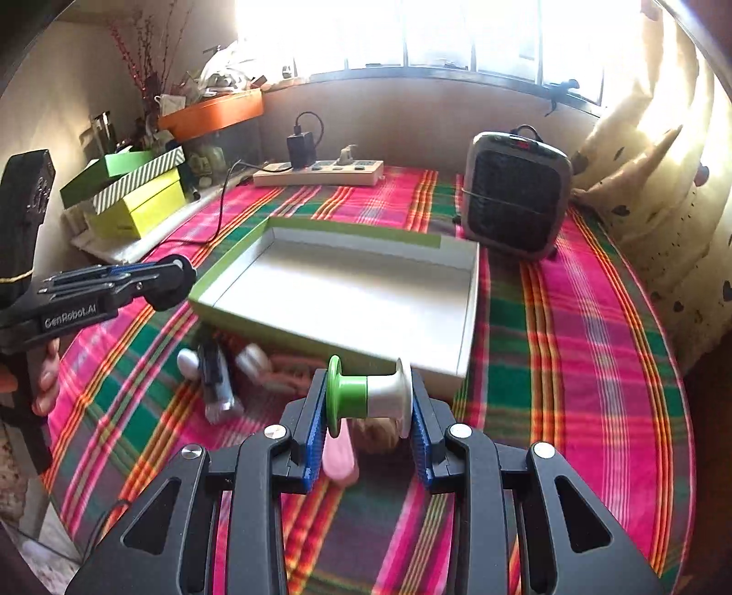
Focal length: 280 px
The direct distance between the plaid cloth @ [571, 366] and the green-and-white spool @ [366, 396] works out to 19.2 centimetres.
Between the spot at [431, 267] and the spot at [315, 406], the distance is 21.4 centimetres.
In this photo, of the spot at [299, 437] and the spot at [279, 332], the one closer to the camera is the spot at [299, 437].
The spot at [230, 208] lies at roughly 43.2 centimetres from the camera.
